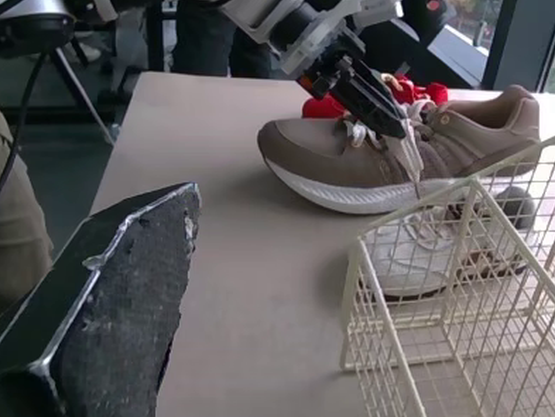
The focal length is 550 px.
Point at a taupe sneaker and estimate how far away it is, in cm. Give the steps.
Pixel: (333, 163)
Opposite edges: (276, 174), (538, 136)
Apparent size = sqrt((538 - 276)**2 + (174 - 136)**2) = 265 px
True size ~ 23.2 cm
Depth = focal length * true size / apparent size = 550 * 23.2 / 265 = 48.2 cm
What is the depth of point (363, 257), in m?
0.30
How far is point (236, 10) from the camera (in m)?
0.45
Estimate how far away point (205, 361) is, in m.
0.34
